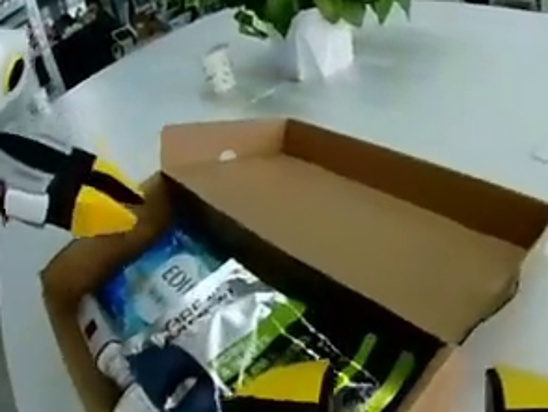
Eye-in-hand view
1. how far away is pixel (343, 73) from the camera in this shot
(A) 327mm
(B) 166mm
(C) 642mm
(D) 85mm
C
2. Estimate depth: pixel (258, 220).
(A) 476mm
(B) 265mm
B
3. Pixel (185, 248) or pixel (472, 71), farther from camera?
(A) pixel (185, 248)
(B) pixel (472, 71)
B
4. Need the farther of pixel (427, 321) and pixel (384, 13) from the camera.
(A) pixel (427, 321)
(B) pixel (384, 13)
B
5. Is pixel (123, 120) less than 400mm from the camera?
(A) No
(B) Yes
A
